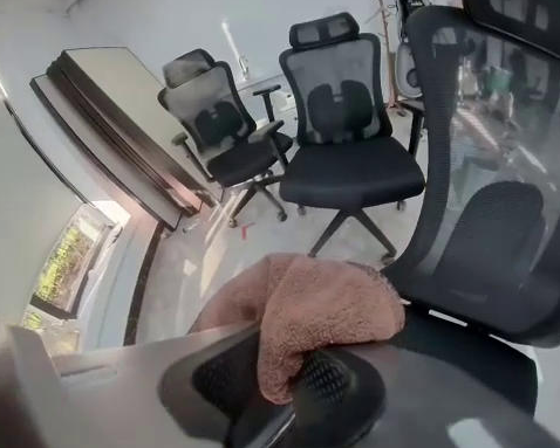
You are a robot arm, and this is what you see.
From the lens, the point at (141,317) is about 1.09 m away.
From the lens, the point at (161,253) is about 1.48 m away.
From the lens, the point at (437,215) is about 0.23 m away.
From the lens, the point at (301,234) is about 1.10 m away.
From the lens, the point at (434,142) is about 0.21 m away.
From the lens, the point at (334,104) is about 0.81 m away.
